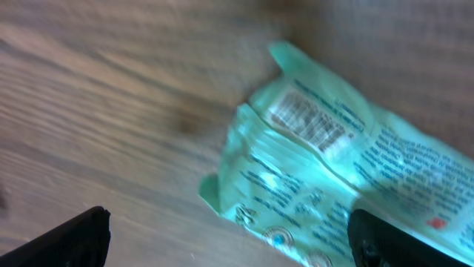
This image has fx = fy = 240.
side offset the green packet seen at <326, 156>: Right: 4.2 centimeters
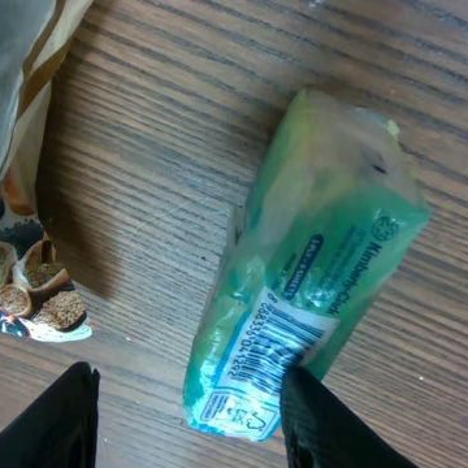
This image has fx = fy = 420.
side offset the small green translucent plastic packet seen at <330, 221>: Right: 2.3 centimeters
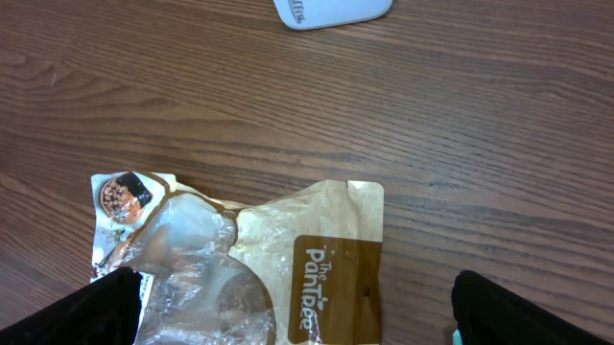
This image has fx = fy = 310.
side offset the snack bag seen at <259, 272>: Left: 3.1 centimeters
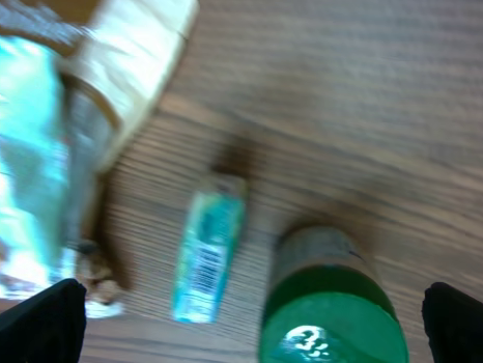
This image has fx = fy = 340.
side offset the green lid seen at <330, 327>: Right: 2.8 centimeters
